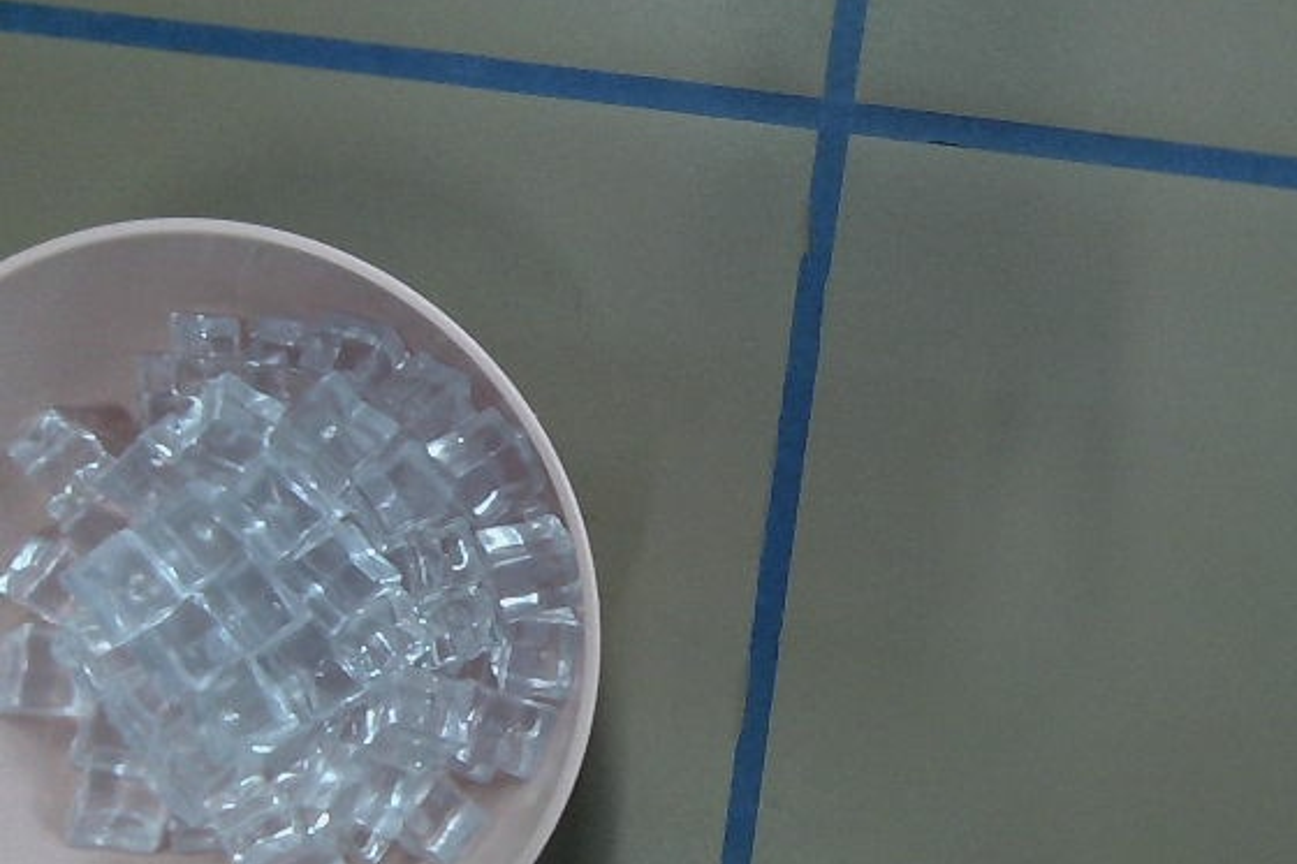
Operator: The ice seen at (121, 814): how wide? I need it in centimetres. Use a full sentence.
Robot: From the image, the width of the ice seen at (121, 814) is estimated at 3 centimetres.
